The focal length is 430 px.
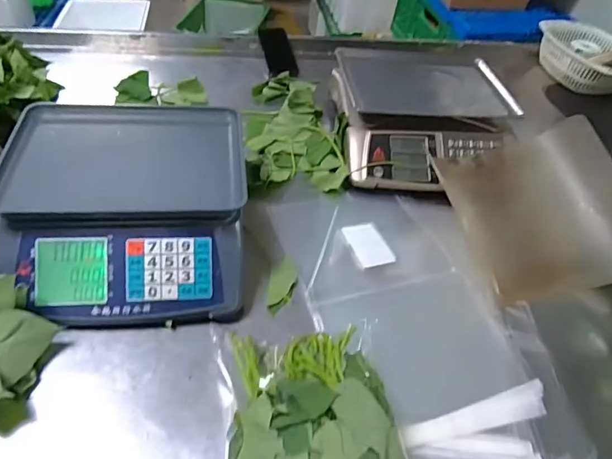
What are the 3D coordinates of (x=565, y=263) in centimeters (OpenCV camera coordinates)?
(41.3, 5.4, 72.2)

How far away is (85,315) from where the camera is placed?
1.777 ft

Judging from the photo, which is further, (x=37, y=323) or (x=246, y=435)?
(x=37, y=323)

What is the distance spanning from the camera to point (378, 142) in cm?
79.2

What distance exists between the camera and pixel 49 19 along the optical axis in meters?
2.110

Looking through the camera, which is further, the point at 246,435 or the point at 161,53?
the point at 161,53

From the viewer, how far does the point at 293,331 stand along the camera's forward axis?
0.594 meters

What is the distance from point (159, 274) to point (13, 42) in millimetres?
595

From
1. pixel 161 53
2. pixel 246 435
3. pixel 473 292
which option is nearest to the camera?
pixel 246 435

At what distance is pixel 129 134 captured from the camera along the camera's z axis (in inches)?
26.84

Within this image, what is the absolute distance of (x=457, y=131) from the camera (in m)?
0.830

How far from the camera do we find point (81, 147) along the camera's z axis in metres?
0.629

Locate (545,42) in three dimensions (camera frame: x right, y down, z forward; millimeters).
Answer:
(603, -473, 1141)

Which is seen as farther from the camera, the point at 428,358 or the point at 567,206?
the point at 567,206

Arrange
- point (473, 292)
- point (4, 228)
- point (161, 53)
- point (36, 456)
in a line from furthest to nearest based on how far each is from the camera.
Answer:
point (161, 53) → point (473, 292) → point (4, 228) → point (36, 456)

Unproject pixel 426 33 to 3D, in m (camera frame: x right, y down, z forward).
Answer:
(0.387, -0.631, 1.429)

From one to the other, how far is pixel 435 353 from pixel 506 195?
0.337 metres

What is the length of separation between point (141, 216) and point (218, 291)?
142mm

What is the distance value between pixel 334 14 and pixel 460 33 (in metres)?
1.055

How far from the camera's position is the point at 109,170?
0.657 m

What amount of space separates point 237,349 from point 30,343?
0.250 meters

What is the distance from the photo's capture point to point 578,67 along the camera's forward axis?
1.073m

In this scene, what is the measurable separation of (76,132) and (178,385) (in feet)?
1.320
